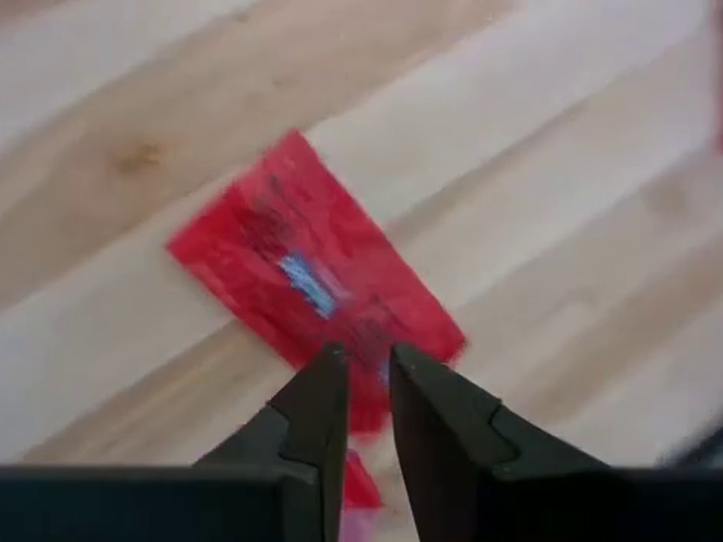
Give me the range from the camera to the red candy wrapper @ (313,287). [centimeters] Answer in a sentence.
The depth is 18.5 cm.
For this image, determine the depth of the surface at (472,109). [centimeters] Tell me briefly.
About 19.3 cm from the camera.
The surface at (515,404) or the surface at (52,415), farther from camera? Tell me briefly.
Looks like the surface at (515,404).
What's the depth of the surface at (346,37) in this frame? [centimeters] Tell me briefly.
Roughly 17.1 cm.
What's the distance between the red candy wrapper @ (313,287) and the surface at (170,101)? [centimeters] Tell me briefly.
Estimated: 8.0 cm.
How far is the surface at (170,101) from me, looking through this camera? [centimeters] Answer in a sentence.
The depth is 15.5 cm.
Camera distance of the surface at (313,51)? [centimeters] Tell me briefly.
16.8 cm, roughly.
